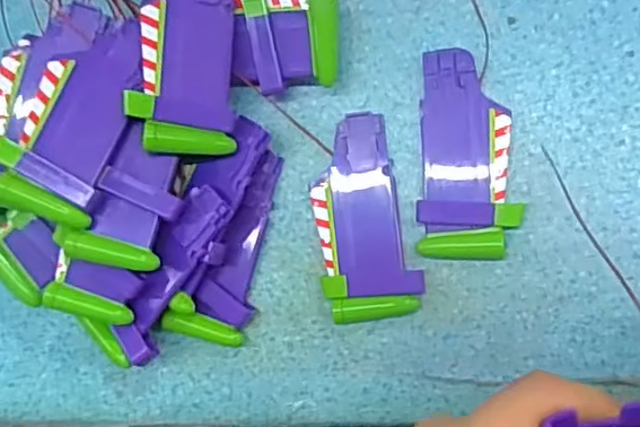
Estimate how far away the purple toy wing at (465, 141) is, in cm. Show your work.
Opposite edges: (463, 49), (462, 261)
Real size ≈ 9.2 cm
Size in the image = √((463 - 462)² + (261 - 49)²) = 212 px
Focal length ≈ 690 px
Depth = focal length × real size / size in the image = 690 × 9.2 / 212 = 29.9 cm
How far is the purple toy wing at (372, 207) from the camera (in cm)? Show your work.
Opposite edges: (344, 118), (396, 317)
Real size ≈ 9.1 cm
Size in the image = √((396 - 344)² + (317 - 118)²) = 206 px
Depth = focal length × real size / size in the image = 690 × 9.1 / 206 = 30.5 cm
